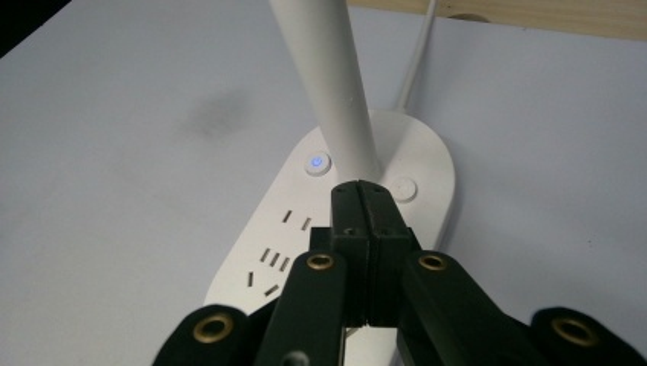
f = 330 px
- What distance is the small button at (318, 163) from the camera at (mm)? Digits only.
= 194
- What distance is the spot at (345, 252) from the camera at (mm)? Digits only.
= 77
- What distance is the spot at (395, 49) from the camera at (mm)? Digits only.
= 270
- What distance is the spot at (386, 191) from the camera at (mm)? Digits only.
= 106
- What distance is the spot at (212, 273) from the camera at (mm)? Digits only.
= 211
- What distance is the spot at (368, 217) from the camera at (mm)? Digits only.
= 86
